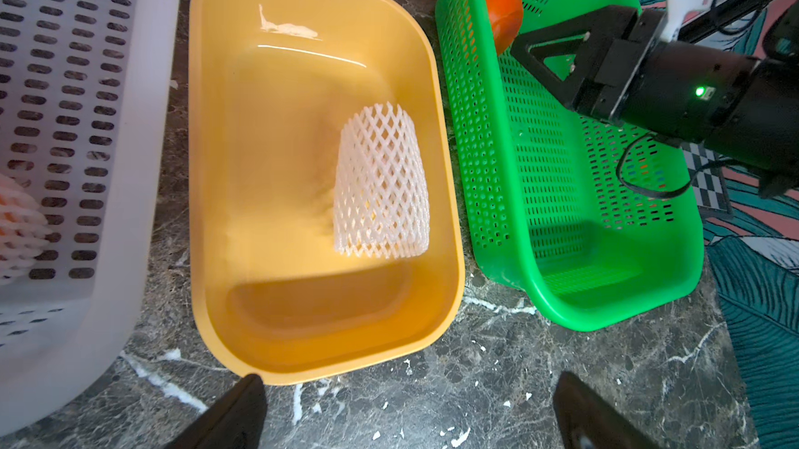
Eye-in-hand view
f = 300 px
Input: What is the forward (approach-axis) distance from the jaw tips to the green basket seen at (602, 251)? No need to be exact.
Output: 253 mm
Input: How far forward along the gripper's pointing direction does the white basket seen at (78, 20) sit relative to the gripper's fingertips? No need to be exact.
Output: 173 mm
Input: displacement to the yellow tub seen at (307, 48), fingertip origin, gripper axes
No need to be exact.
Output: left: 84 mm; up: 91 mm; forward: 228 mm
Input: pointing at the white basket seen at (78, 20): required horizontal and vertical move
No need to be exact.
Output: left: 219 mm; up: 106 mm
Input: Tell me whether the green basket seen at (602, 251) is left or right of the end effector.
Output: right
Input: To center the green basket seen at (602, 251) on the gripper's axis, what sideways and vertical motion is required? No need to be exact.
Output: right: 242 mm; down: 117 mm
